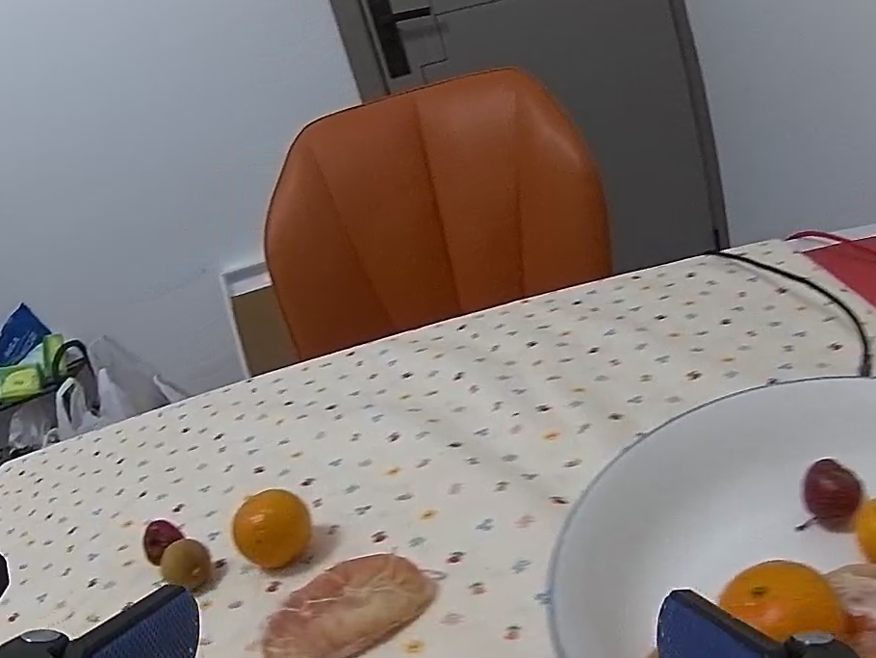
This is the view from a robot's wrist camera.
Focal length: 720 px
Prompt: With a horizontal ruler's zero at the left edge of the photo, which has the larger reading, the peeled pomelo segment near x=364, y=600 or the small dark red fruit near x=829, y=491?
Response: the small dark red fruit

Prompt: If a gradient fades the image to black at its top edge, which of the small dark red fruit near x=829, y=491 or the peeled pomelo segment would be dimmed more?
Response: the small dark red fruit

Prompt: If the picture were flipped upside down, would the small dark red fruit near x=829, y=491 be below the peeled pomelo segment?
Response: yes

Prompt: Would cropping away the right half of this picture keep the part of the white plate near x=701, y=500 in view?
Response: no

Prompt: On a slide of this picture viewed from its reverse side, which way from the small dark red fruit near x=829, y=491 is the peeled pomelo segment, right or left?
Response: right

